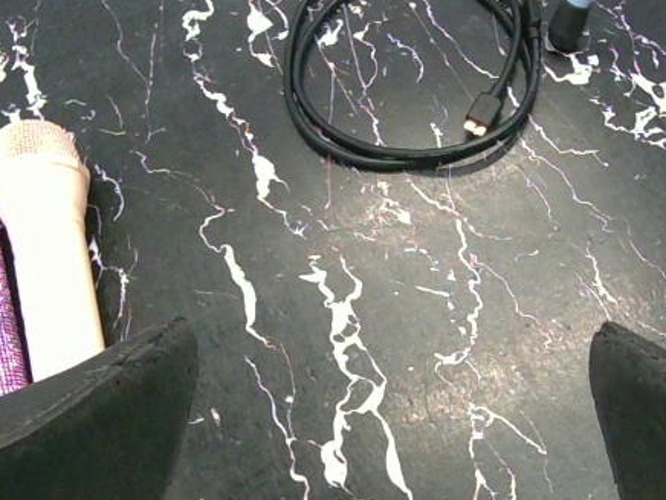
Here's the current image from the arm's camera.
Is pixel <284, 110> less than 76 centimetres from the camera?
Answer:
yes
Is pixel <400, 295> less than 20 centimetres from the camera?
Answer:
no
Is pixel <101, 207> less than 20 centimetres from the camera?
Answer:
no
